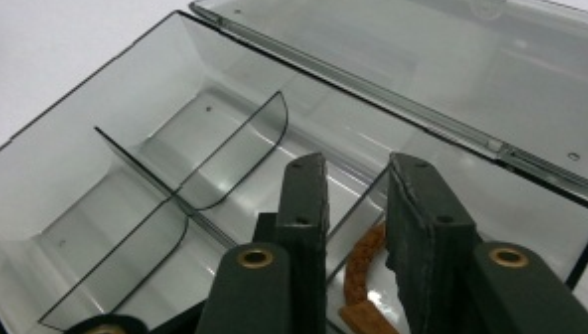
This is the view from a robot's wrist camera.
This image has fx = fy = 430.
**Do you have the box in sight?**
yes

**Can you see the lid?**
yes

